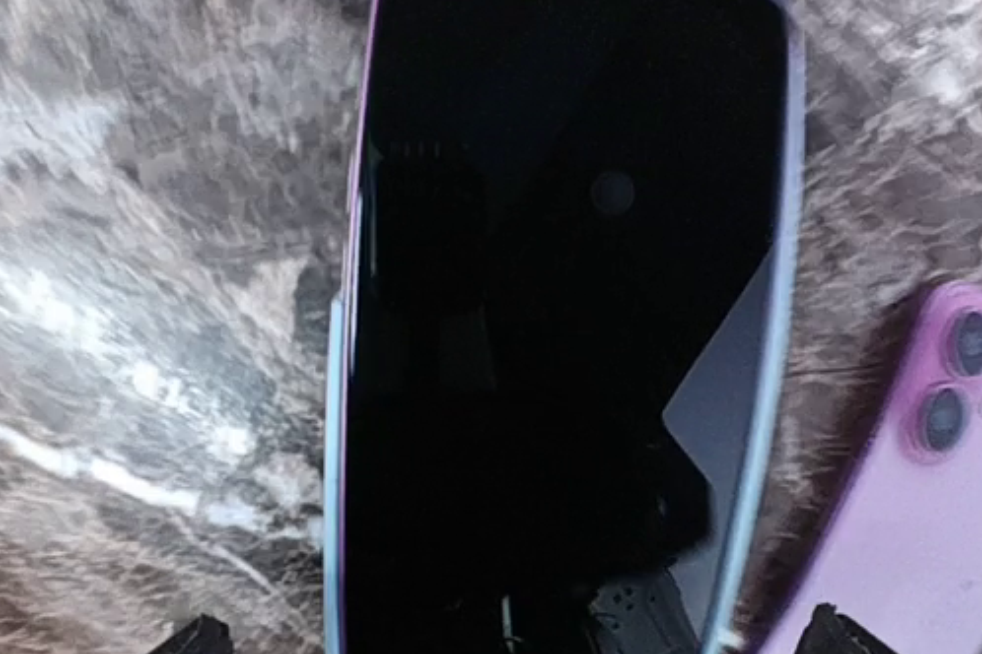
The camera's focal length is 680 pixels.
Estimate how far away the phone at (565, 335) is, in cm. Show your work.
True span ≈ 7.9 cm
Edges: (336, 305), (779, 364)
Span in the image = √((779 - 336)² + (364 - 305)²) = 447 px
Distance from the camera = focal length · true span / span in the image = 680 · 7.9 / 447 = 12.0 cm
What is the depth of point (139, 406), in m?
0.114
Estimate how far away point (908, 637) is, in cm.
13.0
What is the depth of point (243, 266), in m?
0.115
